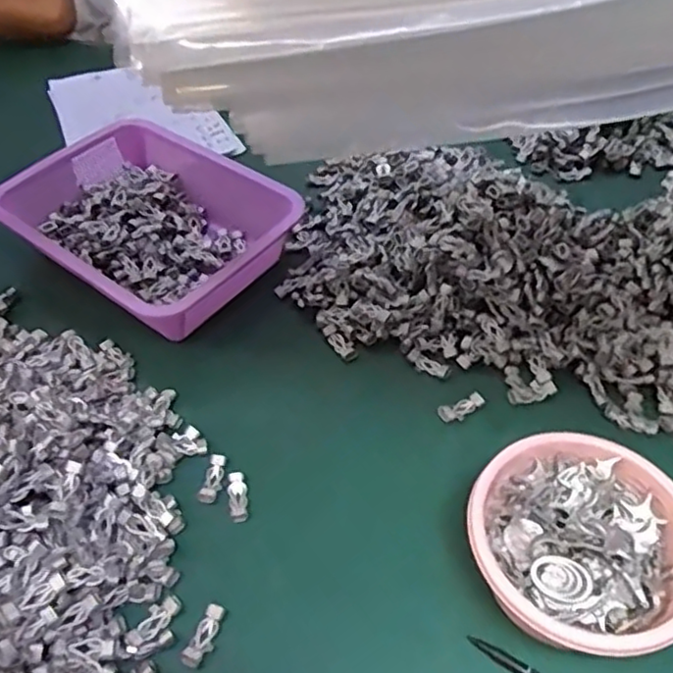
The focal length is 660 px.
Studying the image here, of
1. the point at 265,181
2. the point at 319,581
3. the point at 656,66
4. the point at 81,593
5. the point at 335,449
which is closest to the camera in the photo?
the point at 656,66

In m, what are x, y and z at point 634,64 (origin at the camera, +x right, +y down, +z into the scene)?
(0.096, -0.088, 0.213)

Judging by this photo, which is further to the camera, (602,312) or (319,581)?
(602,312)

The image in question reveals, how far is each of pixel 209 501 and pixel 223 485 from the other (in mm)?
18

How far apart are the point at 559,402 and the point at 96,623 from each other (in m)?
0.429

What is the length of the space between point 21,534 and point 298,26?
0.410 meters

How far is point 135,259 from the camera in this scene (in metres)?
0.697

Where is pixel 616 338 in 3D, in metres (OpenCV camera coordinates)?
(0.252, 0.002, 0.599)

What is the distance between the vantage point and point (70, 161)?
738 mm

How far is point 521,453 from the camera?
0.486 meters

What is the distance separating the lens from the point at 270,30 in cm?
20.3

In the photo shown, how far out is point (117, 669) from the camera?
0.450 metres

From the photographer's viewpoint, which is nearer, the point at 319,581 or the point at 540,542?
the point at 540,542

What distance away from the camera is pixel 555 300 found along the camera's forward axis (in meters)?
0.628

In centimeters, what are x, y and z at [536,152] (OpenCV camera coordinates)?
(25.4, -23.4, 84.0)

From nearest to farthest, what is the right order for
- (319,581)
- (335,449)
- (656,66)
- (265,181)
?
(656,66)
(319,581)
(335,449)
(265,181)

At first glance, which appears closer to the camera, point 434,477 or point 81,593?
point 81,593

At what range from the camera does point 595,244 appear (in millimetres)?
639

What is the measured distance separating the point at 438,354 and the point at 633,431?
0.185 metres

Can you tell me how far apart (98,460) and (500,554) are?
0.323 meters

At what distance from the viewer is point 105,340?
64.2cm

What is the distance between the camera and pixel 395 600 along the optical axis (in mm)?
513

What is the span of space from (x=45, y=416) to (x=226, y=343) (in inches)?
7.71
